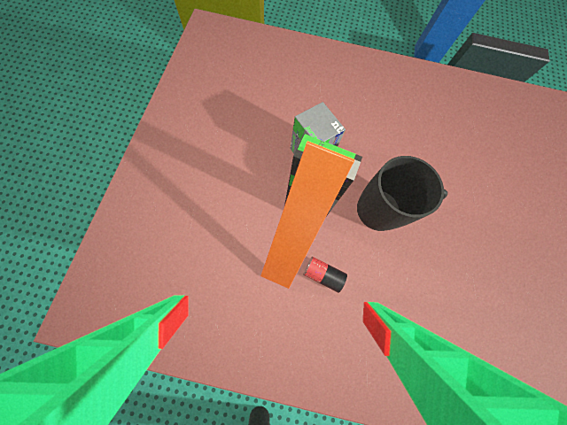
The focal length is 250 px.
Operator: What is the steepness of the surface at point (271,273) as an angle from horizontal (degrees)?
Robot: 59 degrees
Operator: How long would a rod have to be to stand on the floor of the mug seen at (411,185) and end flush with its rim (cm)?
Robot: 10.8 cm
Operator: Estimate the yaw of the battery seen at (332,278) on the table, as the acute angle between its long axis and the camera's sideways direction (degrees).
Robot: 26 degrees
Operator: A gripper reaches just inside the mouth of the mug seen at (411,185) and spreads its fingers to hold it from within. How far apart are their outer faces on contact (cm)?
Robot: 8.6 cm
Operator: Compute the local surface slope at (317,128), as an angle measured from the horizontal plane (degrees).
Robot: 0 degrees
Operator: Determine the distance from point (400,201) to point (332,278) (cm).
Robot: 19.1 cm
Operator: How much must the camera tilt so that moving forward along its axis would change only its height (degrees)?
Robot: 18 degrees
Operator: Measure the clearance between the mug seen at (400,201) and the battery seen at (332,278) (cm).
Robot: 9.2 cm
